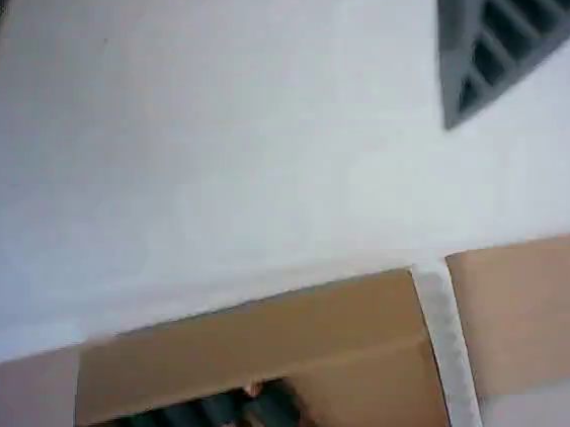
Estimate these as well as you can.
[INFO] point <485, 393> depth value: 9.3 in
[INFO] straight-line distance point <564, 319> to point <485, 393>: 2.1 in
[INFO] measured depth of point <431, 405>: 9.2 in
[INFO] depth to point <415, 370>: 9.4 in
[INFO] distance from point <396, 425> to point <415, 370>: 1.1 in
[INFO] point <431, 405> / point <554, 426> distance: 2.3 in
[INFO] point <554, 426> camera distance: 8.8 in
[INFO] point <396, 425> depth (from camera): 9.2 in
